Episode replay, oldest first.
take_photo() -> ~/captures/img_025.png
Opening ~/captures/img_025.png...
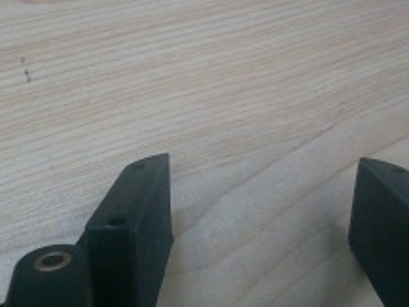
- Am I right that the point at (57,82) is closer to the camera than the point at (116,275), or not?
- no
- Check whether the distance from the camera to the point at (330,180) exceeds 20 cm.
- no
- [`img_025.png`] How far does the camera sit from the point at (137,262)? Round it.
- 7 cm
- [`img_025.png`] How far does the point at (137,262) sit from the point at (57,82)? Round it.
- 9 cm
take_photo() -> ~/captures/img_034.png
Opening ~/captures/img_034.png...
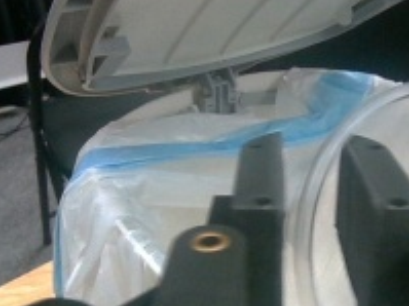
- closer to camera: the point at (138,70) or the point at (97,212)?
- the point at (97,212)
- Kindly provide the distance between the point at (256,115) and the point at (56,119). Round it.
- 92 cm
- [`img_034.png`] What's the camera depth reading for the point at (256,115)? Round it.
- 24 cm
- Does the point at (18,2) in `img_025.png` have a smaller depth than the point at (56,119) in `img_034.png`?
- yes
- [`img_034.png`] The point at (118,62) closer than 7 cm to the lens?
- no
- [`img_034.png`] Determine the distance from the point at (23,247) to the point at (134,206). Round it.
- 132 cm
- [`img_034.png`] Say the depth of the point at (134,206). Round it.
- 16 cm
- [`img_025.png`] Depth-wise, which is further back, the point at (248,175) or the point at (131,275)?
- the point at (248,175)
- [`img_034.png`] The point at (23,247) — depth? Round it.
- 136 cm
